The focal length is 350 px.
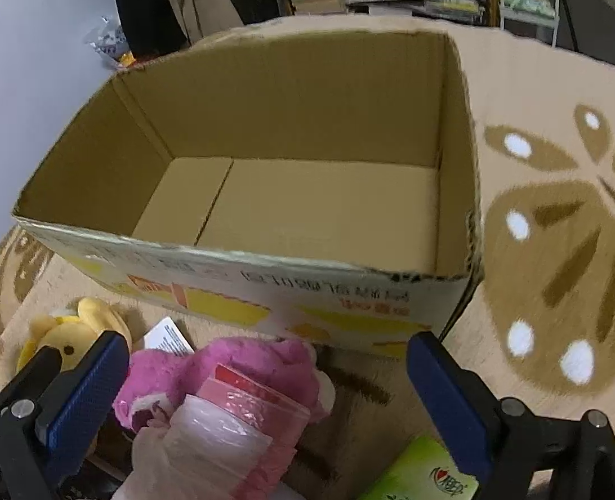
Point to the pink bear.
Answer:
(247, 370)

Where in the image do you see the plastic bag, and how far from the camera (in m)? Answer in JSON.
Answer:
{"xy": [208, 477], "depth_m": 0.103}

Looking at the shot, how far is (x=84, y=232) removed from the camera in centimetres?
12.7

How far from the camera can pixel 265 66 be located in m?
0.196

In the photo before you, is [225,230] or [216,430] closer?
[216,430]

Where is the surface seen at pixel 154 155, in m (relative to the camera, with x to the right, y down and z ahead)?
(-0.135, -0.084, 0.280)

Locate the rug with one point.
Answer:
(579, 257)

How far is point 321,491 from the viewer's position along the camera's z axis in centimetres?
15.1

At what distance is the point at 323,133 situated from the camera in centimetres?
23.8

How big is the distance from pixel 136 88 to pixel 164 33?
926mm

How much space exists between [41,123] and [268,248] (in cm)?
112.2

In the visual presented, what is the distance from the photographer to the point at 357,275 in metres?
0.097

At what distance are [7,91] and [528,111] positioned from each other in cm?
126.7

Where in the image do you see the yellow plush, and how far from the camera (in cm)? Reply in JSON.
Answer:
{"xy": [72, 325], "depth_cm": 17.2}

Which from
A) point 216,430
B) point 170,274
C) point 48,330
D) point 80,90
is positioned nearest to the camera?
point 216,430

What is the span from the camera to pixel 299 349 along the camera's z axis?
181 millimetres

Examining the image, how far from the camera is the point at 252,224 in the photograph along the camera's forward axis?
249mm

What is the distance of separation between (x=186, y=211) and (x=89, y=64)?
1111 millimetres

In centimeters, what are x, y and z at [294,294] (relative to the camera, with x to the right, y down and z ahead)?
(-0.5, 1.6, 12.5)

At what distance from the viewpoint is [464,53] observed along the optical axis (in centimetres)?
33.9

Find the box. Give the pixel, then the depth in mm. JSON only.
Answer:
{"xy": [270, 268], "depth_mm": 106}
